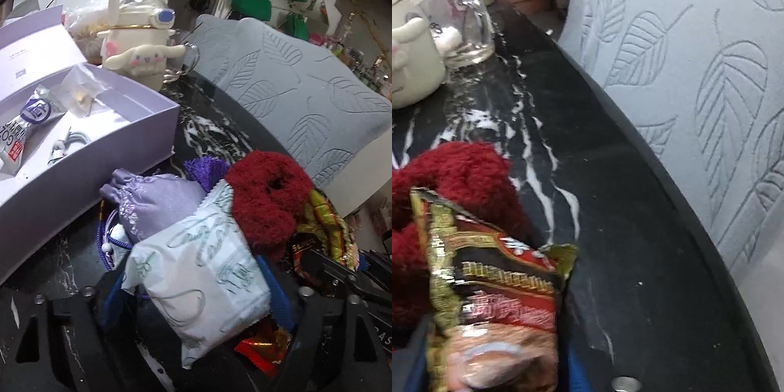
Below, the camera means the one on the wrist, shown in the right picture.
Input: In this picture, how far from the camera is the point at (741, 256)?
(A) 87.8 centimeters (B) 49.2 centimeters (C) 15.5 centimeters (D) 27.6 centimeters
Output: (D)
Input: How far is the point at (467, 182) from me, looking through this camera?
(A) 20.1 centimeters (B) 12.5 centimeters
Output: (B)
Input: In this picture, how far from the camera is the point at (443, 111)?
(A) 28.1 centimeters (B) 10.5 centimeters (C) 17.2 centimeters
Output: (A)
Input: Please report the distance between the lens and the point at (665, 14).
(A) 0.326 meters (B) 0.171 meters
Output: (A)
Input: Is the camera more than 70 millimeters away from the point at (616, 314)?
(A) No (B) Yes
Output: (B)
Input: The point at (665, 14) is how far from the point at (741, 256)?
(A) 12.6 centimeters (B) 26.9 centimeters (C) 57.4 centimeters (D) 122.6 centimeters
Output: (B)
